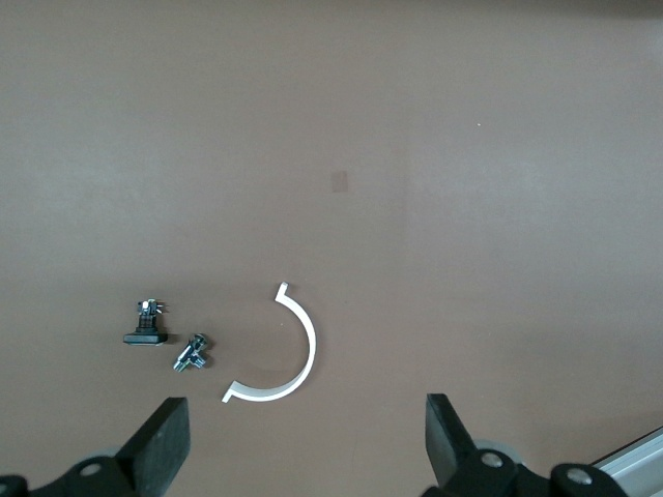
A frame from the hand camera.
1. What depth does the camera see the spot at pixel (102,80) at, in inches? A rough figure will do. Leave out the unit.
22
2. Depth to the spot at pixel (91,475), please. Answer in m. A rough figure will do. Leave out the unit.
0.10
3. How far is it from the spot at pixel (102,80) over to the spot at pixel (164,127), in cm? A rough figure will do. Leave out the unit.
11
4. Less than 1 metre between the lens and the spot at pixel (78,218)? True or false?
true
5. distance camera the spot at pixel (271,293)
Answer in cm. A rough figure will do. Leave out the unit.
59
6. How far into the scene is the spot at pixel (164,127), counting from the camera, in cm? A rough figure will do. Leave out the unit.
57
